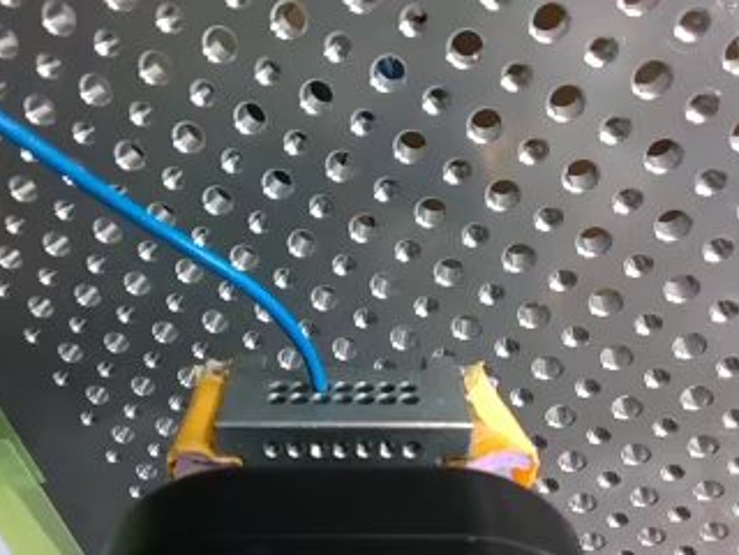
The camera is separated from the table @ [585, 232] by 201 millimeters.
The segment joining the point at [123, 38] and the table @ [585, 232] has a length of 137 millimeters.
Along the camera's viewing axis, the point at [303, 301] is 220 millimeters out.
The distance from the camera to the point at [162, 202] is 209 millimeters.
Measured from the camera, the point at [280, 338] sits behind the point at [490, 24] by 57 millimeters.
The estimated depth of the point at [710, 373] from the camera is 213 millimeters.
